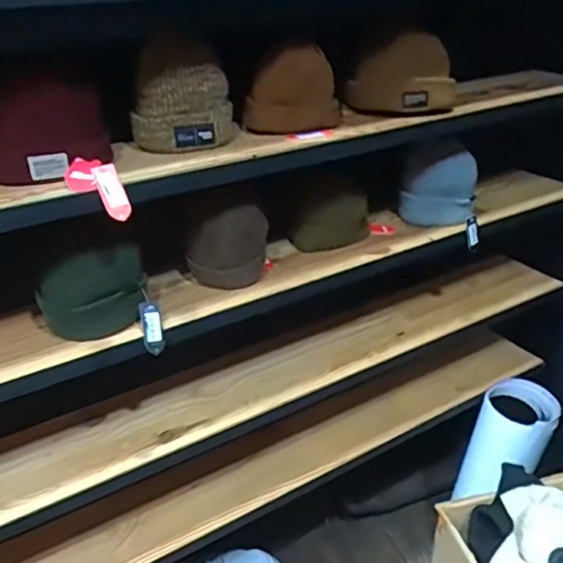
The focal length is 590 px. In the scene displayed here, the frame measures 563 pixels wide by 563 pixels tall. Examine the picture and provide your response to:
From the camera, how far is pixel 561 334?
5.111 ft

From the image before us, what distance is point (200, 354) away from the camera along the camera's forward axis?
3.602 feet

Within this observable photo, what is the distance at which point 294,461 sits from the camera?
47.95 inches

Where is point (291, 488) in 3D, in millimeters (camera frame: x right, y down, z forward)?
(19, 410, 1172)

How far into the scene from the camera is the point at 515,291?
1.311 meters

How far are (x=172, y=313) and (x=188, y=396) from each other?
23.3cm

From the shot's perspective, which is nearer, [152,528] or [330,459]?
[152,528]

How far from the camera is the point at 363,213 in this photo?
1.049m

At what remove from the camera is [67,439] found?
0.988 meters

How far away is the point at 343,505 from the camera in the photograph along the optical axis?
1.793 meters

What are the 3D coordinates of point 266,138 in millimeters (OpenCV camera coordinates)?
(-21, -202, 837)

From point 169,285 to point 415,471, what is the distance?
1.178m

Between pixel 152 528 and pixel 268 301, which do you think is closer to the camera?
pixel 268 301

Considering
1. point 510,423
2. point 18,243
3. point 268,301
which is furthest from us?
point 510,423

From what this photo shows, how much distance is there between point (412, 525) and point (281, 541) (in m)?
0.380

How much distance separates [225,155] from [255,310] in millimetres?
245

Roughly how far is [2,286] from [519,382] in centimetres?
109.7

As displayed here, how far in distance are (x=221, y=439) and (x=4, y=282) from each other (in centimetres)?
42.7

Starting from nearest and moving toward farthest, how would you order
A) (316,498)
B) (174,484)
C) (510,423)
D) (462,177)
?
(462,177)
(174,484)
(510,423)
(316,498)

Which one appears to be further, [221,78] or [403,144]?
[403,144]

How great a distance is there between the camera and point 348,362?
113.3 centimetres

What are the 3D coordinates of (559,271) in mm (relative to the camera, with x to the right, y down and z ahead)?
(687, -26, 1466)

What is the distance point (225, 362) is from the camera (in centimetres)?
114.3
